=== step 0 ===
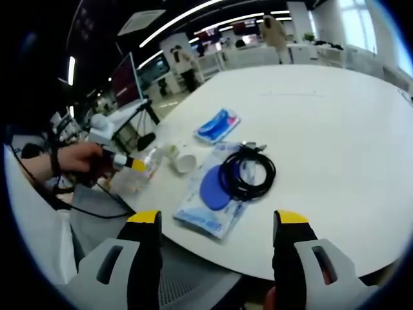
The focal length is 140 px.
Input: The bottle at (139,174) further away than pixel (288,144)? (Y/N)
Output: Y
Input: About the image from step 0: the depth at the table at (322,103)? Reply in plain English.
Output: Close to 0.338 metres.
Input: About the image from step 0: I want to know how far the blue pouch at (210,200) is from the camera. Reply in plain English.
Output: It's about 0.243 metres away.
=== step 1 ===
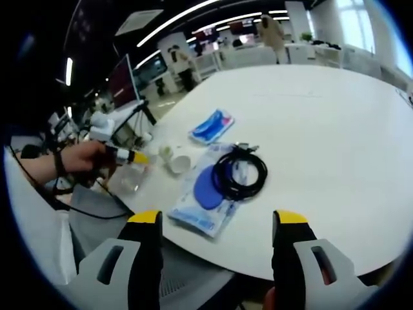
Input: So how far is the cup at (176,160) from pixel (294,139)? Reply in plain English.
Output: About 0.291 metres.
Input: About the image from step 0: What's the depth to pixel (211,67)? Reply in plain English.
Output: Around 2.623 metres.
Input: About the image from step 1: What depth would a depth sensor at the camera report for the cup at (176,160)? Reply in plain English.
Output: Roughly 0.313 metres.
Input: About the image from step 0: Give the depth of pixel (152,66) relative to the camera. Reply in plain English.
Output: That's 3.699 metres.
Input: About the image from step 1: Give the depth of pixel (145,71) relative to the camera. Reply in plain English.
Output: I'd say 3.745 metres.
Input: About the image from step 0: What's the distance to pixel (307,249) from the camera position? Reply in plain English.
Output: Looks like 0.047 metres.
